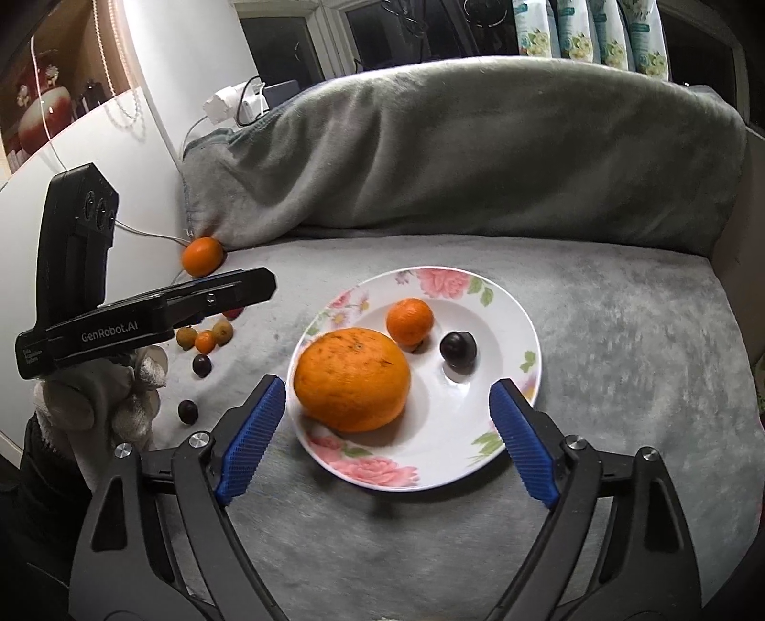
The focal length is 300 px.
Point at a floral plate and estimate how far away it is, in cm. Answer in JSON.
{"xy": [444, 434], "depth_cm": 16.9}
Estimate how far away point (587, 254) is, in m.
0.252
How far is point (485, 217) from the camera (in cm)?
31.1
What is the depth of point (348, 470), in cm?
15.0
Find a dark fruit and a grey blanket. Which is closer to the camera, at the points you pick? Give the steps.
Dark fruit: pixel (458, 347), depth: about 19.7 cm
Grey blanket: pixel (306, 520), depth: about 14.9 cm
Depths: 14.9 < 19.7
Answer: grey blanket
